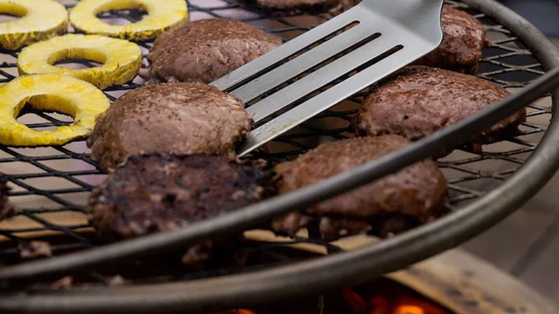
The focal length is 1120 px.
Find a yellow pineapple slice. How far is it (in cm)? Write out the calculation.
Location: (84, 48)
Opposite edges: (19, 55), (140, 61)
Size in pixels = sqrt((140 - 19)^2 + (61 - 55)^2) = 121 px
Actual size: about 8.3 cm
Depth = focal length * actual size / size in pixels = 1120 * 8.3 / 121 = 76.8 cm
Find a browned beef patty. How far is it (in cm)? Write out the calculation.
Location: (367, 199)
Opposite edges: (278, 187), (446, 192)
Size in pixels = sqrt((446 - 278)^2 + (192 - 187)^2) = 168 px
Actual size: about 9.2 cm
Depth = focal length * actual size / size in pixels = 1120 * 9.2 / 168 = 61.3 cm
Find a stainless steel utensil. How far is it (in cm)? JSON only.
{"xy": [341, 55], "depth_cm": 72.9}
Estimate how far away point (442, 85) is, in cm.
71.9
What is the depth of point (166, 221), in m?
0.60
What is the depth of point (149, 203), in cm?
61.0
